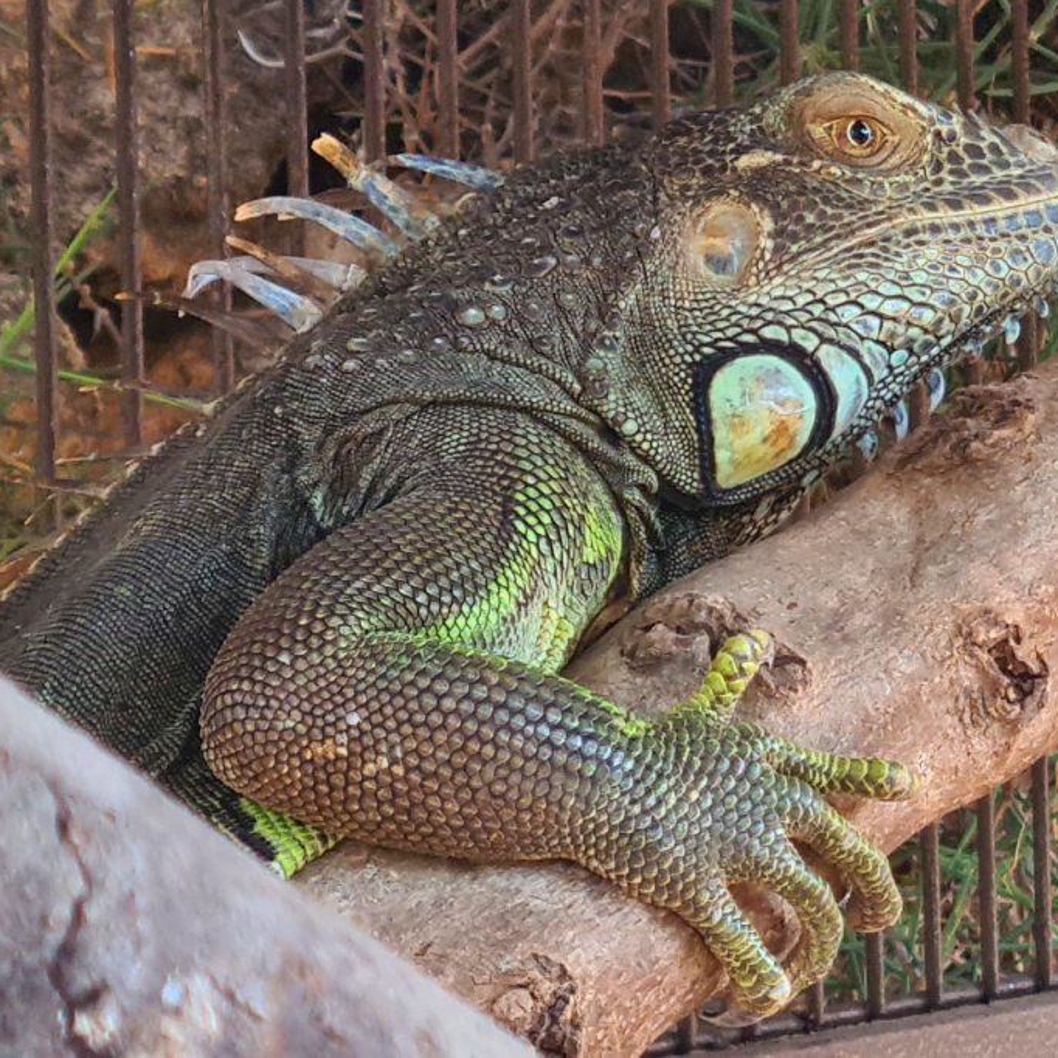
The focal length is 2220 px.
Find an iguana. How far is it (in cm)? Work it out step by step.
Location: (548, 503)
Endpoints: (174, 788), (1032, 137)
Size in the image = sqrt((1032 - 174)^2 + (788 - 137)^2) = 1077 px
Physical size: about 16.5 cm
Depth = focal length * physical size / size in the image = 2220 * 16.5 / 1077 = 34.0 cm
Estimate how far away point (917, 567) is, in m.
0.308
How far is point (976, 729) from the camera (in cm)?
30.4
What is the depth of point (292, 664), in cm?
29.7
